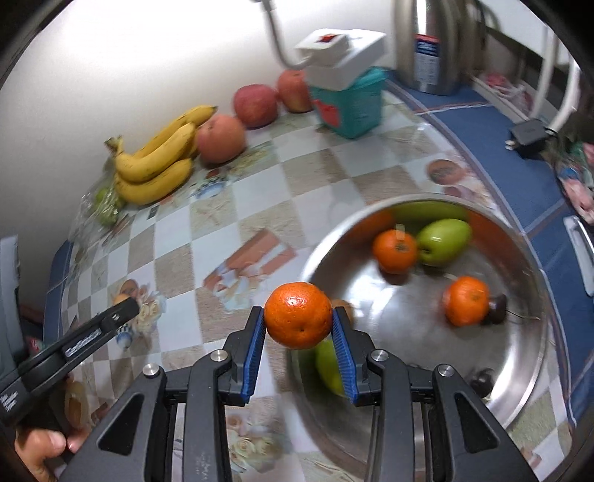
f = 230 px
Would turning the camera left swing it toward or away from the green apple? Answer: away from
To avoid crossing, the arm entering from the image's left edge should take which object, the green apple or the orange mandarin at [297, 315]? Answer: the orange mandarin
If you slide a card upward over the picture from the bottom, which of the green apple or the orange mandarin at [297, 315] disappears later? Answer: the green apple
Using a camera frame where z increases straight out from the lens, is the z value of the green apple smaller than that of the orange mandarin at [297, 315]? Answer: no
